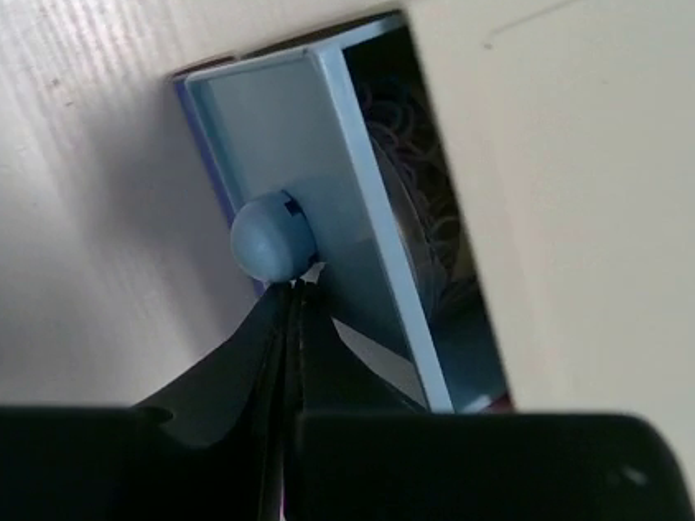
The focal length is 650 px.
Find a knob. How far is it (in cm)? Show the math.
Position in the image: (272, 234)
Edge pixels: (252, 201), (292, 280)
Span in pixels = sqrt((292 - 252)^2 + (280 - 201)^2) = 89 px
Actual span: about 2.0 cm
Distance from the camera = focal length * actual span / span in pixels = 650 * 2.0 / 89 = 14.6 cm
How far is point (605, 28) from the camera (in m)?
0.112
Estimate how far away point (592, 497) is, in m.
0.031
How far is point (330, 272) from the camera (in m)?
0.141
